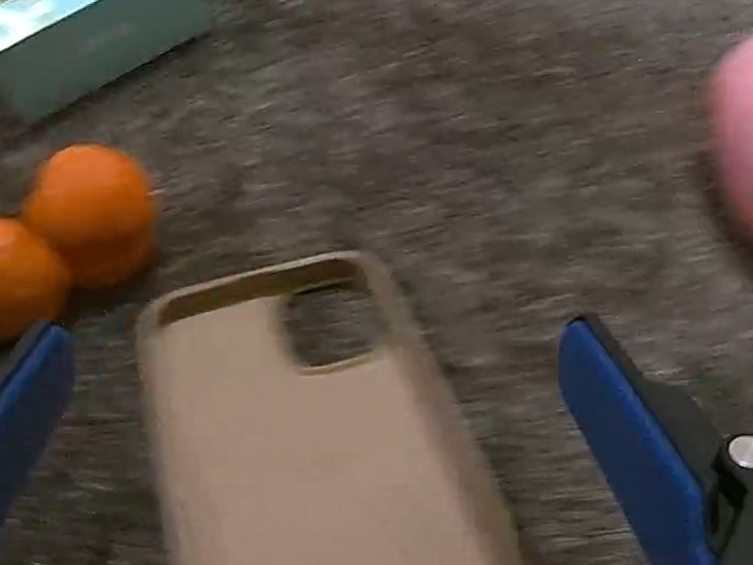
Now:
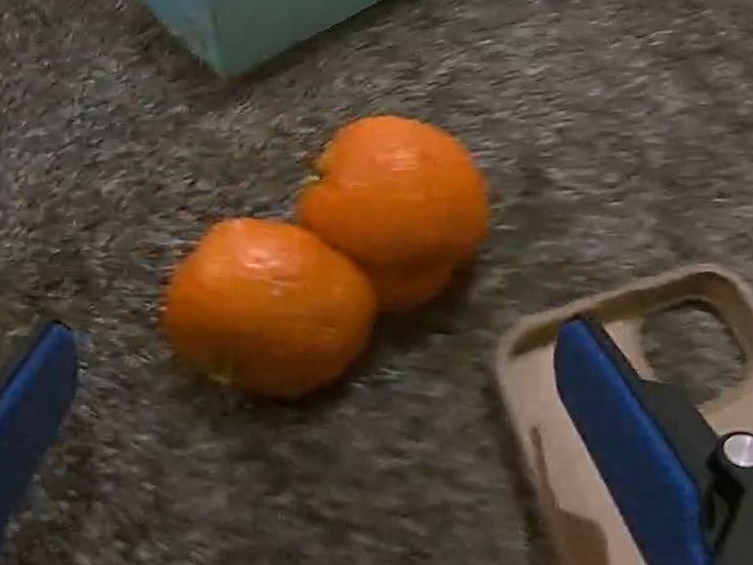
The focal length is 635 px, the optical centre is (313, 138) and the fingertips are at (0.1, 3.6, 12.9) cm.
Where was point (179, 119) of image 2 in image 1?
out of view
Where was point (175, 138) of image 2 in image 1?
out of view
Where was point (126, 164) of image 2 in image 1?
out of view
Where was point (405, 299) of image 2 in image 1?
[96, 278]
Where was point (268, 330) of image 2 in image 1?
out of view
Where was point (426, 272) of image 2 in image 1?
[109, 258]
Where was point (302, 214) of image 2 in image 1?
[20, 213]
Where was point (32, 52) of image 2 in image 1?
out of view
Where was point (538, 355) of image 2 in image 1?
[190, 320]
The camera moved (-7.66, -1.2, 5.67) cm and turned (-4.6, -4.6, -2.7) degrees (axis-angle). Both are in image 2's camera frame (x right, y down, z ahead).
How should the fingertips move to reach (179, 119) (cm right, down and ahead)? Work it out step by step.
Same point in image 1: out of view, so can't triangulate
Depth ≈ 20.7 cm
Right of the camera = (x − centre x) × depth / focal length = (179 − 313) × 20.7 / 635 = -4.4 cm
Down from the camera = (y − centre y) × depth / focal length = (119 − 138) × 20.7 / 635 = -0.6 cm
From the fingertips = (right, down, depth) − fingertips = (-4.4, -0.6, 20.7) − (0.1, 3.6, 12.9) = (-4.5, -4.2, 7.8) cm
Between the fingers? no
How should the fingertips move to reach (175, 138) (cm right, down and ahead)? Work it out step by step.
Same point in image 1: out of view, so can't triangulate
Depth ≈ 20.1 cm
Right of the camera = (x − centre x) × depth / focal length = (175 − 313) × 20.1 / 635 = -4.4 cm
Down from the camera = (y − centre y) × depth / focal length = (138 − 138) × 20.1 / 635 = 0.0 cm
From the fingertips = (right, down, depth) − fingertips = (-4.4, 0.0, 20.1) − (0.1, 3.6, 12.9) = (-4.5, -3.6, 7.2) cm
Between the fingers? no
